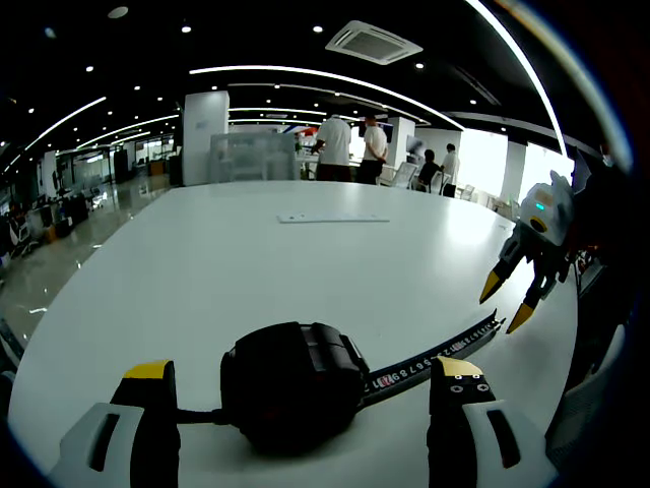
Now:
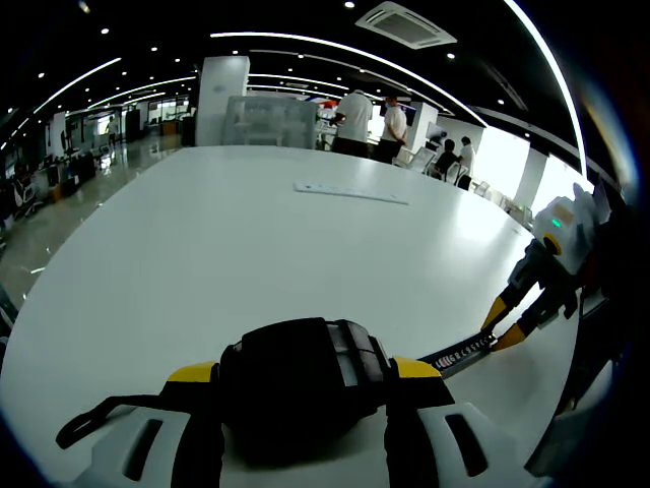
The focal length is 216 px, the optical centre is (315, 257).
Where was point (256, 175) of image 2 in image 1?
[244, 210]
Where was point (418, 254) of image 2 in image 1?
[408, 266]
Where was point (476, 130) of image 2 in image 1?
[454, 135]
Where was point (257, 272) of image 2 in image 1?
[252, 302]
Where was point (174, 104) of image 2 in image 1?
[159, 143]
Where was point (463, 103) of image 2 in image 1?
[437, 110]
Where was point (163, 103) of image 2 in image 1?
[149, 142]
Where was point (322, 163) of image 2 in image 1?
[307, 192]
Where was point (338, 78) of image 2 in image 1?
[315, 104]
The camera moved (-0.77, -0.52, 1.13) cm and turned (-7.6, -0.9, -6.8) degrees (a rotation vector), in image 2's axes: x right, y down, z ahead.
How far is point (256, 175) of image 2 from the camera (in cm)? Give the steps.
Same point in image 1: (244, 210)
Lens distortion: small
Corrected for the turn = (244, 210) rotated by (7.6, 0.9, 6.8) degrees = (253, 171)
Disparity in y = 171 − 175 = -4 px, too small to triangulate
Estimated depth ≈ 46.9 cm
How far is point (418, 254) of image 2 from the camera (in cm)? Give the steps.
Same point in image 1: (408, 266)
Lens distortion: too large to triangulate
Estimated depth ≈ 30.0 cm
